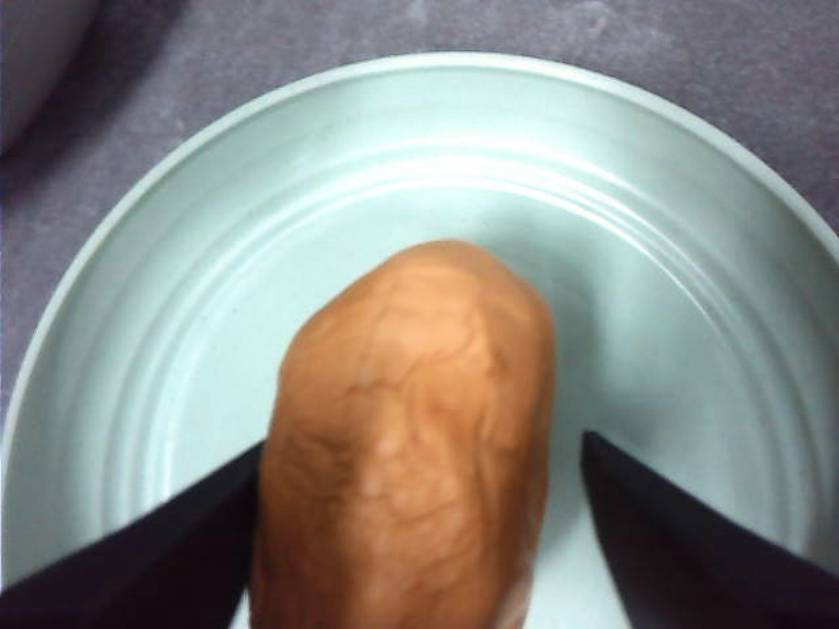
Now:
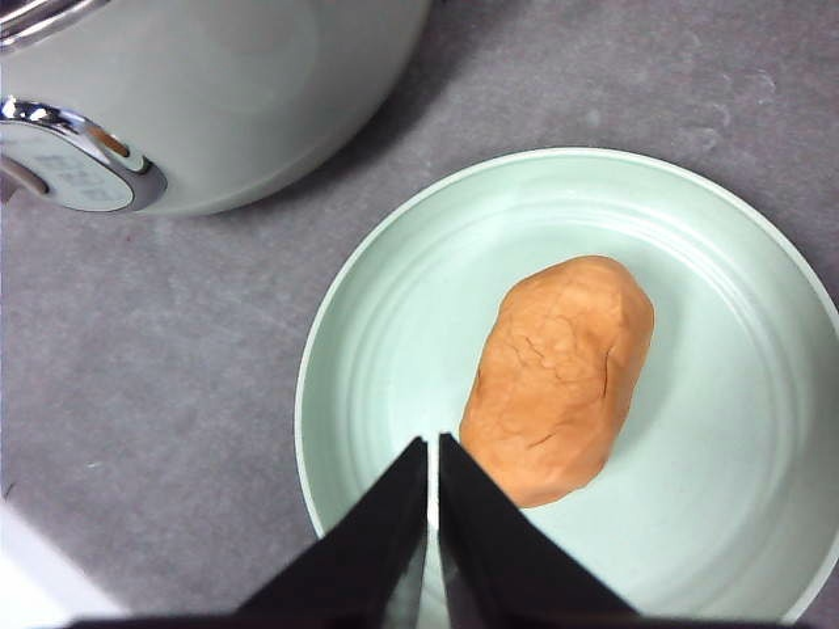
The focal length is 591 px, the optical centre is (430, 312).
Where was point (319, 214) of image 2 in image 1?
[26, 235]
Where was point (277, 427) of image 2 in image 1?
hidden
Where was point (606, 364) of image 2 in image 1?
[479, 464]
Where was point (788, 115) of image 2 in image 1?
out of view
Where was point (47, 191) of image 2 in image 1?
out of view
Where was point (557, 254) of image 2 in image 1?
[397, 240]
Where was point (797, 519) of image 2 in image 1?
out of view
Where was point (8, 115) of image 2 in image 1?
out of view
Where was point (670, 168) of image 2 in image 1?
[546, 68]
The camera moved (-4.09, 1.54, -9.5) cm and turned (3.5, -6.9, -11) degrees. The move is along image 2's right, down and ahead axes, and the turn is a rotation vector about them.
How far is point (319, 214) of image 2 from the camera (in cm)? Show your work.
Match in image 1: (26, 235)
Lens distortion: small
Without the rotation = (26, 235) rotated by (-3.5, 6.9, 11) degrees = (142, 212)
Shift in x = 142 - 319 = -177 px
Pixels from centre = 142 - 430 = -288 px
Depth = (focal length * move right - pixels from centre * move ahead) / shift = (591 * (-4.09) - (-288) * (-9.5)) / (-177) = (-2417.19 - 2736) / (-177) = -5153.19 / (-177) = 29.1 cm
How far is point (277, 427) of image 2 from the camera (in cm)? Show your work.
Match in image 1: hidden, so can't triangulate
Depth by eye ≈ 27.1 cm
